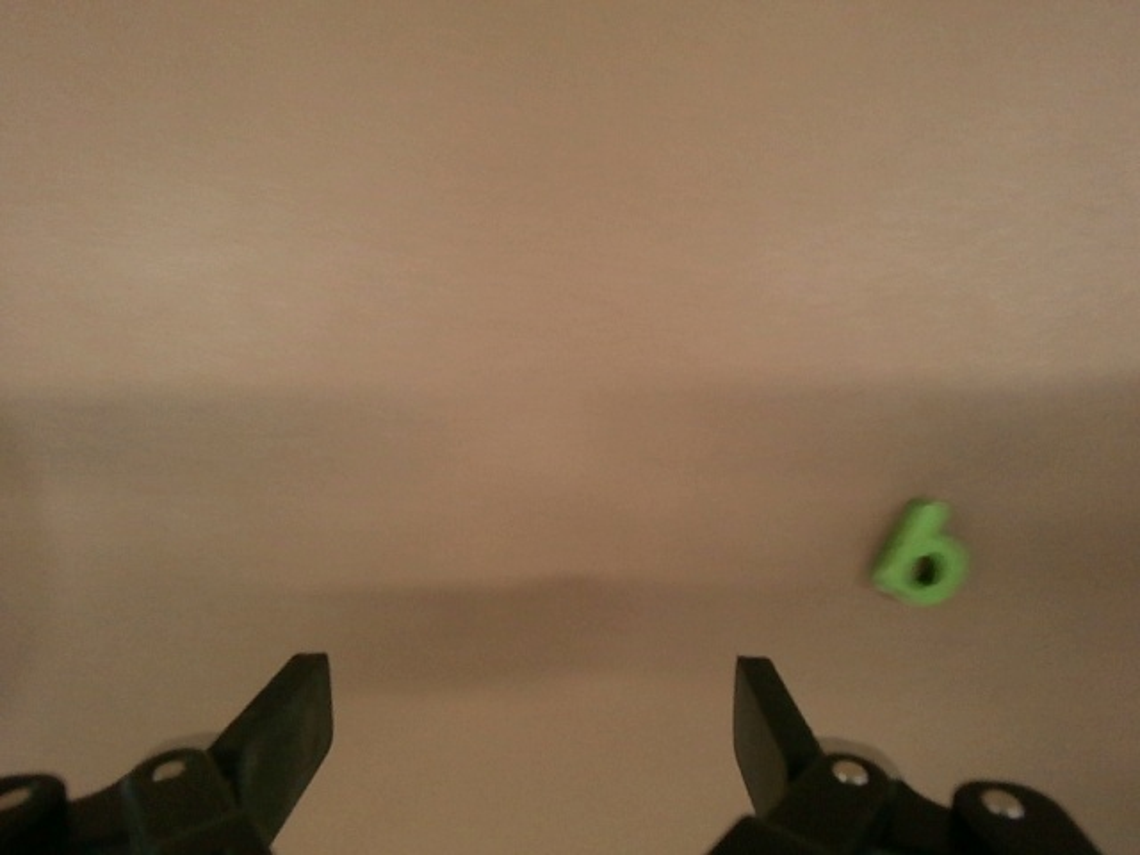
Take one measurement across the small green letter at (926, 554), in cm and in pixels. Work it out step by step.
True size ≈ 2.7 cm
Edge pixels: (891, 535), (964, 575)
Size in the image = √((964 − 891)² + (575 − 535)²) = 83 px
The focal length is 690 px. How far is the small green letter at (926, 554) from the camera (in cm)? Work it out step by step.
Depth = focal length × true size ÷ size in the image = 690 × 2.7 ÷ 83 = 22.4 cm
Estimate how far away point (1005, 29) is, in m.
0.21
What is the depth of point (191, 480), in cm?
23.4
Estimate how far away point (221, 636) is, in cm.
24.1
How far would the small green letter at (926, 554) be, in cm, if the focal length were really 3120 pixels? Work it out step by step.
Depth = focal length × true size ÷ size in the image = 3120 × 2.7 ÷ 83 = 101.5 cm
